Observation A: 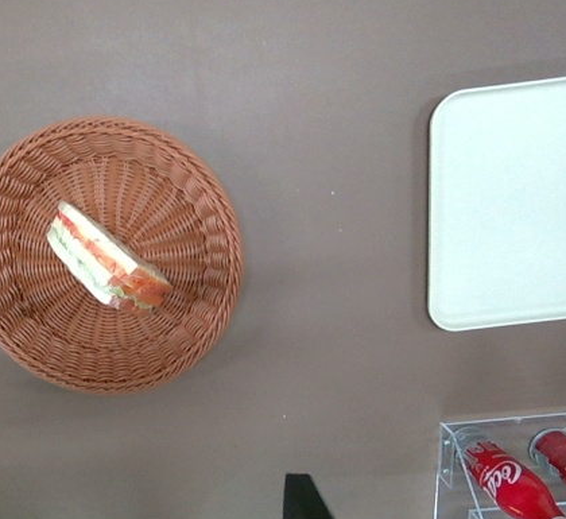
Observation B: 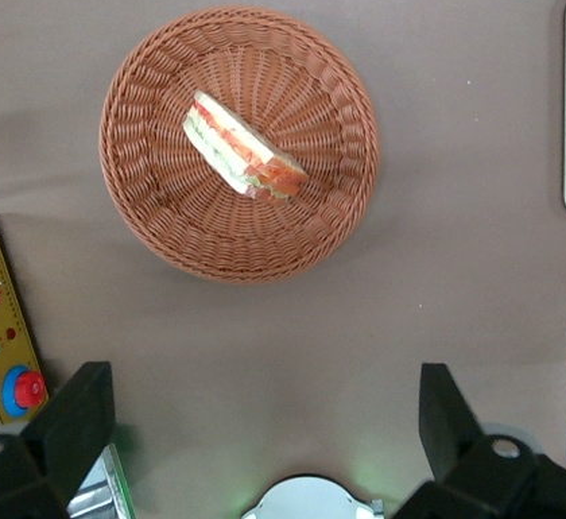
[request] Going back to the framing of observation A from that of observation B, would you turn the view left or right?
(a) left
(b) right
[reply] (b) right
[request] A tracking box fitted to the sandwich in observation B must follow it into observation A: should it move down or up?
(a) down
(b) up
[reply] (a) down
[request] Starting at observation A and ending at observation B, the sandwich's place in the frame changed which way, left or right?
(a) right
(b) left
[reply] (a) right
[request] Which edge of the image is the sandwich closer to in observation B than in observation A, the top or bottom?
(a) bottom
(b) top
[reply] (b) top
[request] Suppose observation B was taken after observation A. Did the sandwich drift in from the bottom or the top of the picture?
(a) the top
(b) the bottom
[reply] (b) the bottom
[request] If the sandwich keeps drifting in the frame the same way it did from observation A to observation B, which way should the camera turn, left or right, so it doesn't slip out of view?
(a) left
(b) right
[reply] (b) right
